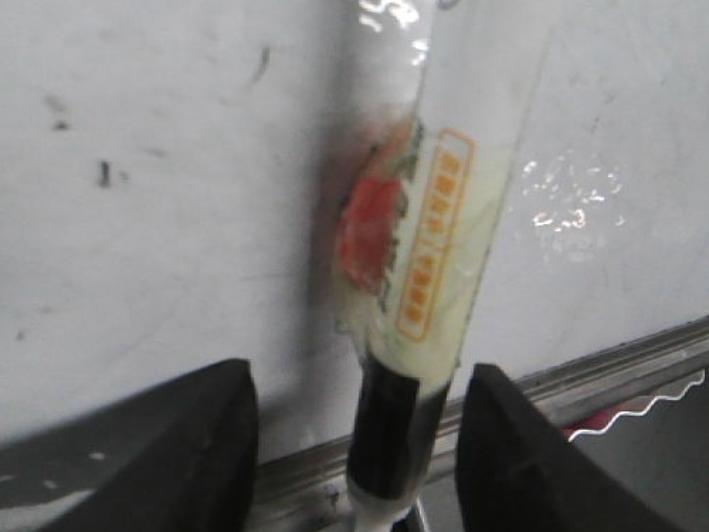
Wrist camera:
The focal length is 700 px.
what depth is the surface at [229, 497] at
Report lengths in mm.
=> 99 mm
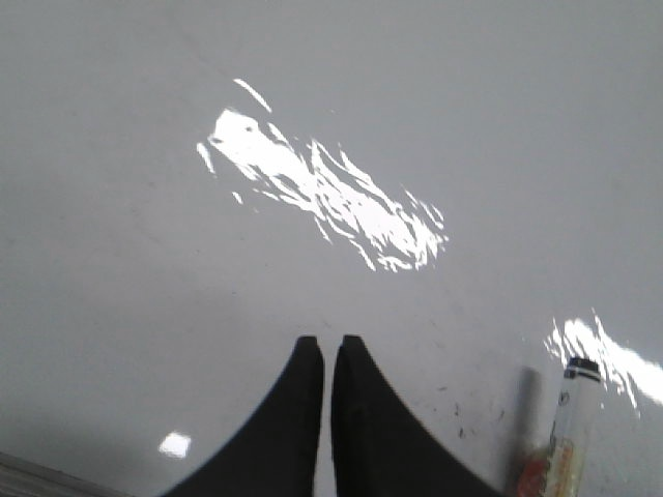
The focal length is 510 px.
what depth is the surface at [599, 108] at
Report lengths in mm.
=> 315 mm
